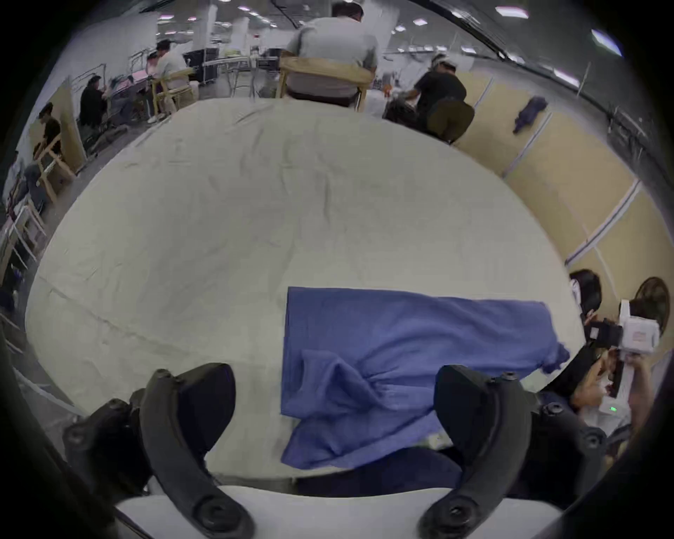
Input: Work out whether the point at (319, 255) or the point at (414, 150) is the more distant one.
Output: The point at (414, 150).
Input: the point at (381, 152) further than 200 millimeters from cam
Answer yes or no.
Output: Yes.
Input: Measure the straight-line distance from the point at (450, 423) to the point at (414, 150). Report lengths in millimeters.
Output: 766 millimeters.
